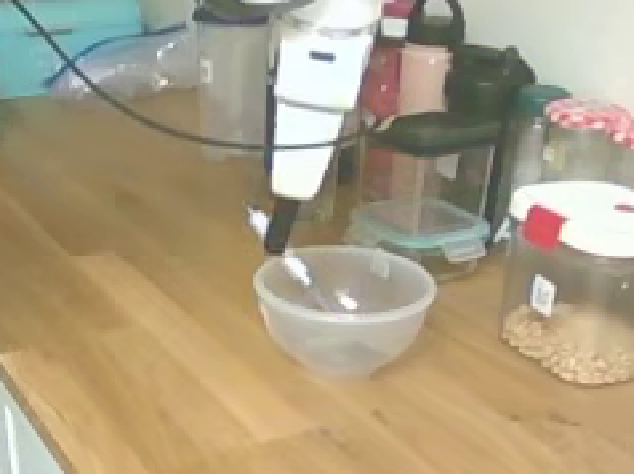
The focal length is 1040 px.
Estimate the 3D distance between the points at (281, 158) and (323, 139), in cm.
3.6
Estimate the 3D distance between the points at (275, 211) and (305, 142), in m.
0.105
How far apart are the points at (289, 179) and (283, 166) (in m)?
0.012
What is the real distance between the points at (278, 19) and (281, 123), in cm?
8.6
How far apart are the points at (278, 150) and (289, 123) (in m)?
0.022
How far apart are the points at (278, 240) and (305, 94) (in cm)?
17.1
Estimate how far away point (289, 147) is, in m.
0.806
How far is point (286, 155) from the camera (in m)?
0.810
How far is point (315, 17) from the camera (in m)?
0.787
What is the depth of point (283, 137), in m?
0.802
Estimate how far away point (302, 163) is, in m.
0.813
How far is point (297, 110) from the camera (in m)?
0.798
